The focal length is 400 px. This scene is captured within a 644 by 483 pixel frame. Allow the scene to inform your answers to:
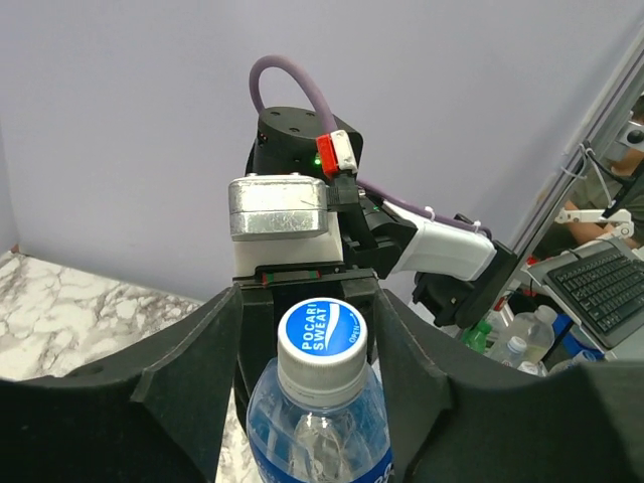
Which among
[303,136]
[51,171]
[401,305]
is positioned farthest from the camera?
[51,171]

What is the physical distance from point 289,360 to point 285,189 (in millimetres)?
73

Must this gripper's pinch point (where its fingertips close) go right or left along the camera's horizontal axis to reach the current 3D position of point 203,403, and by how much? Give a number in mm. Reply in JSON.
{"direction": "left", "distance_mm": 24}

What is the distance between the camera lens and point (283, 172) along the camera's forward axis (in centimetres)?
23.8

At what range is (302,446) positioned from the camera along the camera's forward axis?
5.30 inches

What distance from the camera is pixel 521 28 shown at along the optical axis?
23.93 inches

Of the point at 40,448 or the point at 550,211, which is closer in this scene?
the point at 40,448

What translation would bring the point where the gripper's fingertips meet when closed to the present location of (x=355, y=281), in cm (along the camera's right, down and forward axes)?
(2.3, 0.0, 6.1)

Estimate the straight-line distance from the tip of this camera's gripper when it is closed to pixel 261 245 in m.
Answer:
0.071

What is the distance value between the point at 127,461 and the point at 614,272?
914 millimetres

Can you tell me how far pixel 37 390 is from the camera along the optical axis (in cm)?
4.3

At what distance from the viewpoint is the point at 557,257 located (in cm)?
72.7

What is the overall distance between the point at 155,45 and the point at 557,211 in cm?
77.7

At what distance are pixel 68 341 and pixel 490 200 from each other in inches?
33.19

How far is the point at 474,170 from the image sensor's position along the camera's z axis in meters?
0.739

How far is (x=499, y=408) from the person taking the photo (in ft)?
0.152

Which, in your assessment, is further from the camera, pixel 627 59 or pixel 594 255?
pixel 594 255

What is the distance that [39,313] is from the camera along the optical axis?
29.58 inches

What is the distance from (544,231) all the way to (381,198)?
54.1 cm

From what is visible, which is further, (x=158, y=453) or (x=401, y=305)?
(x=401, y=305)

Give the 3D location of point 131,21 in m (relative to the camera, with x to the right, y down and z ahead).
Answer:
(-0.318, -0.368, 0.639)

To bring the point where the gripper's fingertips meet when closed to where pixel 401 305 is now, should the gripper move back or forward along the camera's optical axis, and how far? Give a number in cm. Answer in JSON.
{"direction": "back", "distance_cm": 2.8}

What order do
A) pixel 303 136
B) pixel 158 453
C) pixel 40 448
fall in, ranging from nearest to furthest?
1. pixel 40 448
2. pixel 158 453
3. pixel 303 136

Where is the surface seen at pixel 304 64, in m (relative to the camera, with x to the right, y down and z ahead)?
(-0.035, -0.304, 0.657)

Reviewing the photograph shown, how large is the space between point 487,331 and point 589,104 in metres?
0.484

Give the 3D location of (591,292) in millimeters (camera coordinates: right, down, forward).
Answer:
(460, 79, 675)

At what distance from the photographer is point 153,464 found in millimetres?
72
